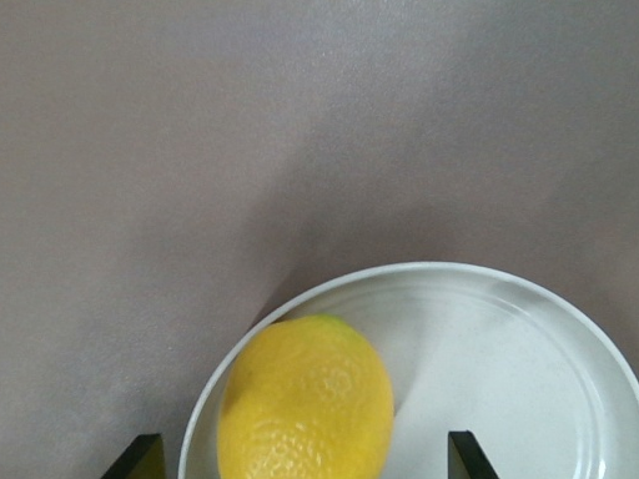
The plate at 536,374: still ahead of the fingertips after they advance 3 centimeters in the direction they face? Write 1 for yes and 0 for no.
1

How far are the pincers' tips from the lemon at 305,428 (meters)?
0.005 meters

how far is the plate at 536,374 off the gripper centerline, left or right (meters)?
0.100 meters to the right

